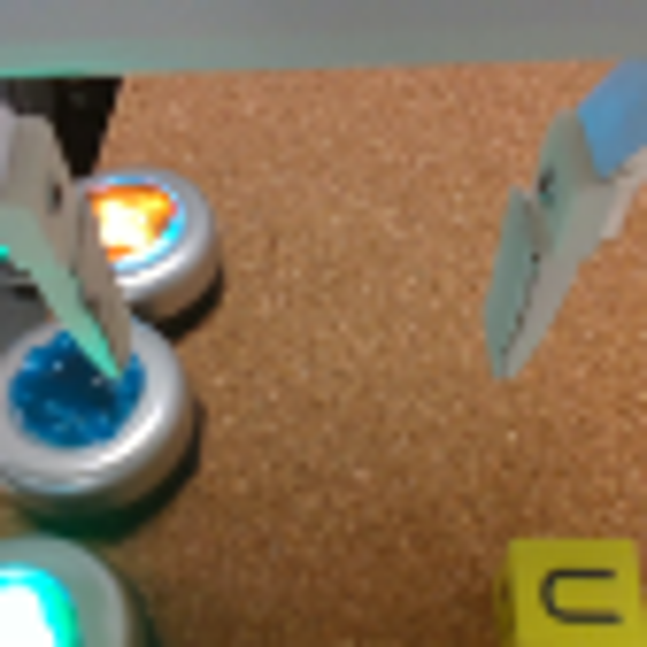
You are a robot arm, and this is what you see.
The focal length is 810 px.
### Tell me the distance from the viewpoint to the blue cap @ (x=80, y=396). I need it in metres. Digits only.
0.252

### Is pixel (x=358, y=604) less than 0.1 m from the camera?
no

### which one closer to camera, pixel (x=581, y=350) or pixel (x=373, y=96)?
pixel (x=581, y=350)

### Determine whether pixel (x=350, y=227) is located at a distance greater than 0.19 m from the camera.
yes

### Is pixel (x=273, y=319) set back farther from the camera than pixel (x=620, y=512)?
yes

